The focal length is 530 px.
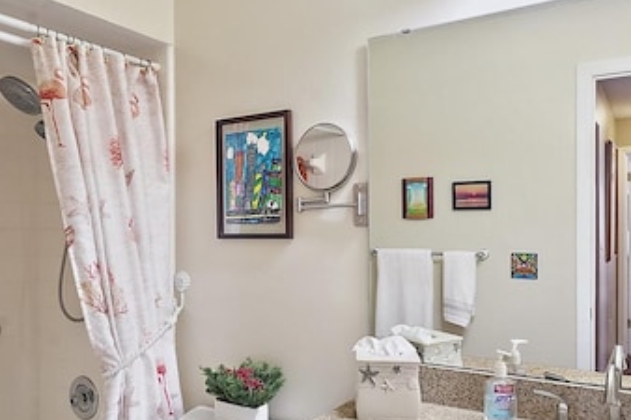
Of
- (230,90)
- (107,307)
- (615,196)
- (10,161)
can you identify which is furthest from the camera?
(10,161)

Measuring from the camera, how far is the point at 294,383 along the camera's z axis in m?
1.76

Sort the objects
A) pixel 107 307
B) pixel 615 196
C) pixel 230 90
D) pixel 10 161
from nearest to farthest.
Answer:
1. pixel 615 196
2. pixel 107 307
3. pixel 230 90
4. pixel 10 161

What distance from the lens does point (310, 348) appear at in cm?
174

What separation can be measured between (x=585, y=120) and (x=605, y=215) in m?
0.25

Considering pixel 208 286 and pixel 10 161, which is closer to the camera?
pixel 208 286

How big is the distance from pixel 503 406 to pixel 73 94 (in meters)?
1.50

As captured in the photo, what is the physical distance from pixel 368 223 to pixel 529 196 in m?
0.46

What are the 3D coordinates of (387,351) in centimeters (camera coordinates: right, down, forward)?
(18, 37, 138)

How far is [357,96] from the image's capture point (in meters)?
1.69

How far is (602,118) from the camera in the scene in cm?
137

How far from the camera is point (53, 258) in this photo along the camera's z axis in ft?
7.76

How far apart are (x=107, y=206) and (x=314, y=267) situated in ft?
2.27

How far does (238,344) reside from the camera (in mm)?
1885

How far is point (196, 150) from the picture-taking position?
6.59ft

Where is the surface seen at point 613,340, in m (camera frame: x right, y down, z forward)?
(0.74, 0.33, 1.33)

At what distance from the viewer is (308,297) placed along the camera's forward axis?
175 cm

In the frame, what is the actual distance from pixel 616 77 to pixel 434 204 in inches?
21.4

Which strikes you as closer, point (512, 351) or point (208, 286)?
point (512, 351)

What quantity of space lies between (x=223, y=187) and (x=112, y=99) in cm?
47

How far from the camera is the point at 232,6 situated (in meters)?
1.94

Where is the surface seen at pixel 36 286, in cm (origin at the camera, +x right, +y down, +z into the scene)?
(-127, 35, 237)

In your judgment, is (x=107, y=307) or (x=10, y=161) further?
(x=10, y=161)
